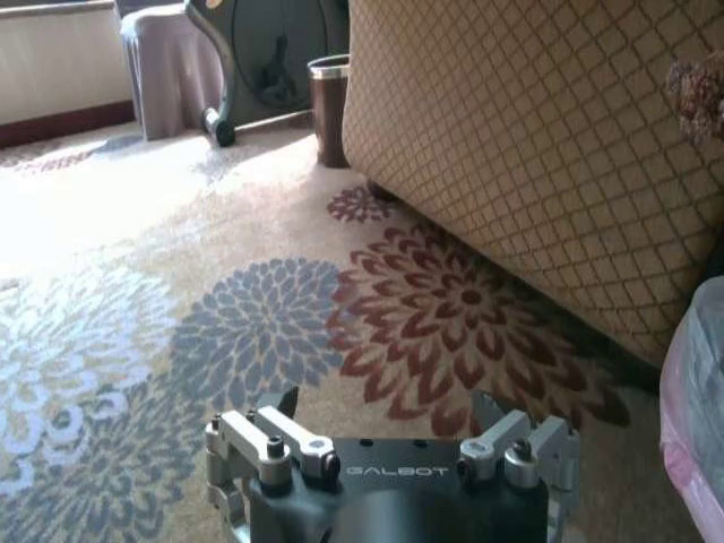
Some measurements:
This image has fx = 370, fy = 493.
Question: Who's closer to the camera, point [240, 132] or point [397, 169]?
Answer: point [397, 169]

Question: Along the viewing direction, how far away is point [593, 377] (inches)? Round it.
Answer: 22 inches

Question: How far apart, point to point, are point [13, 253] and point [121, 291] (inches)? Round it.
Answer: 18 inches

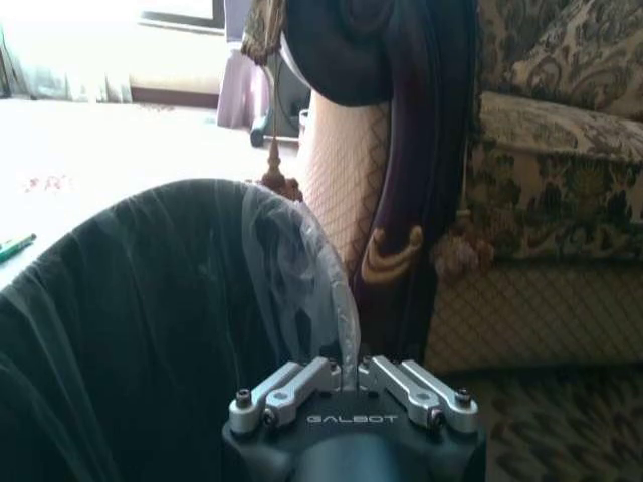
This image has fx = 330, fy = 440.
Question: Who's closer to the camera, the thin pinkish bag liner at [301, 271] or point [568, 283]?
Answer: the thin pinkish bag liner at [301, 271]

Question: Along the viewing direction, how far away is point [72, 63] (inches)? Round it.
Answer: 97 inches

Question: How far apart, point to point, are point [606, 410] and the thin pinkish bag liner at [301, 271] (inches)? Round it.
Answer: 34 inches

